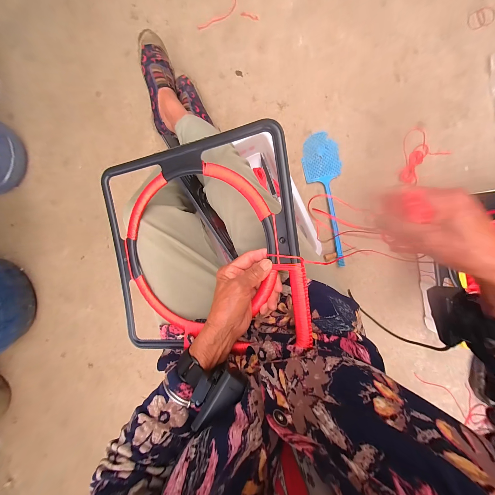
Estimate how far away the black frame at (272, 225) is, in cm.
33.7
